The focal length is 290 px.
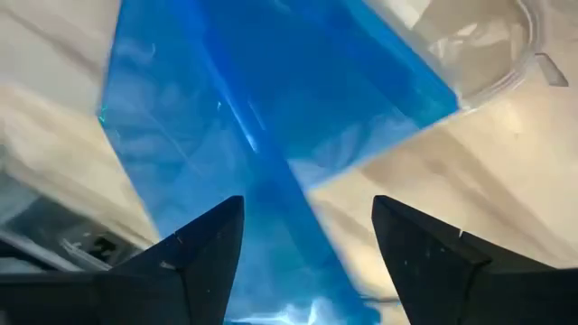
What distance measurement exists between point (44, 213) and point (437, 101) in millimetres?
557

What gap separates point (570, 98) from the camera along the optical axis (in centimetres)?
11.8

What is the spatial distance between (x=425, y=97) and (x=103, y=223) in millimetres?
447

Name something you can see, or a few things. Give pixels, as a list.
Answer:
- blue jewel case [272, 171]

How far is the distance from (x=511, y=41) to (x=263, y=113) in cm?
11.7

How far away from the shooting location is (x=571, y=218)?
161 millimetres

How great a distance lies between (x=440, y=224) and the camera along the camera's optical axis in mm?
79

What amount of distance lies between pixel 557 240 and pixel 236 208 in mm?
201

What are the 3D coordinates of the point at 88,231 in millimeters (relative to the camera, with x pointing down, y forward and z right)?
(110, 466, -320)

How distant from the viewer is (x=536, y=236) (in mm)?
180

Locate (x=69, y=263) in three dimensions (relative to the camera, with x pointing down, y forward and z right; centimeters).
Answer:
(15.2, 44.1, -33.3)

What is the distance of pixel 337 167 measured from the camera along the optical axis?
18.8 cm

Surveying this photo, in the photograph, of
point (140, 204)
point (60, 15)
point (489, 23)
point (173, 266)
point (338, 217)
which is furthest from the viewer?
point (140, 204)

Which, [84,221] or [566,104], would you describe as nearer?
[566,104]

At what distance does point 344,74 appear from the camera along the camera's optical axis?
0.140 metres

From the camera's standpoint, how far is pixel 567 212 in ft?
0.524

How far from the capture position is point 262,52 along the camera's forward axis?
0.467 feet

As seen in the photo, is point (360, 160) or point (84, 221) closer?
point (360, 160)
